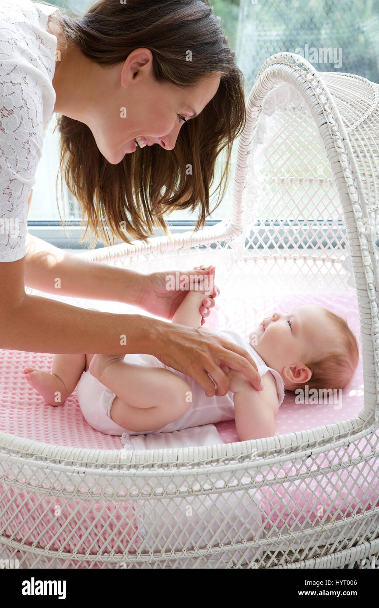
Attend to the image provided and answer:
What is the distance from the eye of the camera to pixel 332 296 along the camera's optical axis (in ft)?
5.16

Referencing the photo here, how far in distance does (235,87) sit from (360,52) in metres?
1.13

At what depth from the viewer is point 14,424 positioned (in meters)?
1.09

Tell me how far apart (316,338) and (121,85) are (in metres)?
0.69

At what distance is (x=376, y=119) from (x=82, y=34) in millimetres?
567

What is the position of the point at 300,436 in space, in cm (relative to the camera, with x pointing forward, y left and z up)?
(89, -19, -23)

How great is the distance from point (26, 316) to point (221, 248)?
963 mm

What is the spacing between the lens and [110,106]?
98cm

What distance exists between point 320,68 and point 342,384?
4.92 feet

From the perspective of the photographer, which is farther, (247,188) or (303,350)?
(247,188)

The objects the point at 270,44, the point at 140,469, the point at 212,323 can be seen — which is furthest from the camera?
the point at 270,44

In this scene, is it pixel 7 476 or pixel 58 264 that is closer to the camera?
pixel 7 476

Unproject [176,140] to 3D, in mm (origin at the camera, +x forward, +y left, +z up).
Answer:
(1176, 30, 365)

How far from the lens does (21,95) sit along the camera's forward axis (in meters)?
0.79

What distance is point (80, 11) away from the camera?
1.02 meters

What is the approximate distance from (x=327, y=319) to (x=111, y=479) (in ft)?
2.12

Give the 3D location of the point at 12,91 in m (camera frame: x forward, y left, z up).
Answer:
(0.78, 0.26, 0.31)

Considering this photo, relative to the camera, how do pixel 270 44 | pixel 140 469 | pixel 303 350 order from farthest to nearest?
pixel 270 44, pixel 303 350, pixel 140 469

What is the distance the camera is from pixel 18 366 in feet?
4.23

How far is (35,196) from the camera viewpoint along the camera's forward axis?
2.44 metres

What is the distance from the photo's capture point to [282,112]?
1572mm

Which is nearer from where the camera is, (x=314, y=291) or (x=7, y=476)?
(x=7, y=476)

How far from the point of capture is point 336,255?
171 cm
